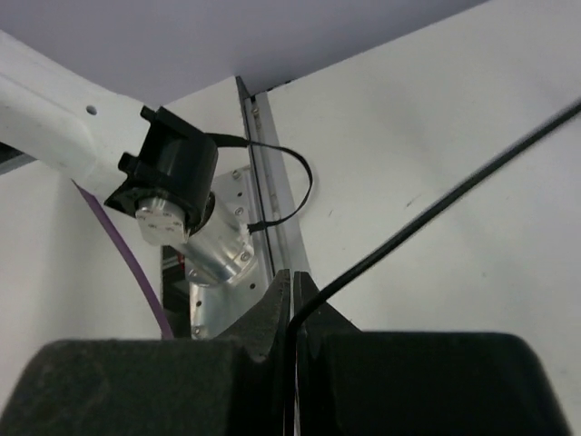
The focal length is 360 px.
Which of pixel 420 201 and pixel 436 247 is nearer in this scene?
pixel 436 247

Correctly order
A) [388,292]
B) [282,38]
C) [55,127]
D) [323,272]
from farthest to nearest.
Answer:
1. [282,38]
2. [323,272]
3. [388,292]
4. [55,127]

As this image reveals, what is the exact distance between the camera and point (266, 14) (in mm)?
473

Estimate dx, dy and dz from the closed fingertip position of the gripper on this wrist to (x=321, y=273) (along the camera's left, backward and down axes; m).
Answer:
(-0.028, -0.203, 0.029)

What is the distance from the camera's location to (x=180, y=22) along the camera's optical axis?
0.46m

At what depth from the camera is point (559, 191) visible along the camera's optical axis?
323 mm

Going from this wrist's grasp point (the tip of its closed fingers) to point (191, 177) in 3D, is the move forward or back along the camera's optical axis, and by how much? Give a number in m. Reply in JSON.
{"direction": "forward", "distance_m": 0.110}

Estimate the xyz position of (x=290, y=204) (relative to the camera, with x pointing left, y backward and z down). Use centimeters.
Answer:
(0.4, -40.4, -1.8)

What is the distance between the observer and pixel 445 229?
33.7 centimetres

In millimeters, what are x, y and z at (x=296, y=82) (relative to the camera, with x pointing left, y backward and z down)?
(-2, -512, -199)

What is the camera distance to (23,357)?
40.0 cm

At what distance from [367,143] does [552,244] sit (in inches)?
8.24

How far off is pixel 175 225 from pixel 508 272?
0.28 meters

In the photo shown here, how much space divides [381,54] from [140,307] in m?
0.44

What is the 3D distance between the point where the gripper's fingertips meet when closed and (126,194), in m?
0.16

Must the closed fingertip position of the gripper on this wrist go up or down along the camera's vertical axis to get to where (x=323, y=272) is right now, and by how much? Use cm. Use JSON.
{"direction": "down", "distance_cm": 2.7}

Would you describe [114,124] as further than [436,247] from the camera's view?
No

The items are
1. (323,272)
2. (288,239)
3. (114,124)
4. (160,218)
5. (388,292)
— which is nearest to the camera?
(114,124)

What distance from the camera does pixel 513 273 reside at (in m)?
0.30

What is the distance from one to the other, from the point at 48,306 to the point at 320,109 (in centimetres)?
41.8

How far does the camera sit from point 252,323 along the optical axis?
0.09 metres

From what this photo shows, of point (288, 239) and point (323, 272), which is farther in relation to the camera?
point (288, 239)

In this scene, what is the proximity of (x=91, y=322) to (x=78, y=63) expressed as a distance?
0.34 meters

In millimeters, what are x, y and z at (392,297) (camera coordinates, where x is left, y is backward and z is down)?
(-88, -320, 69)

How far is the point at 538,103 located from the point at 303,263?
30.3 centimetres

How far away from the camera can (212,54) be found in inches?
19.86

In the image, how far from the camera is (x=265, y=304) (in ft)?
0.34
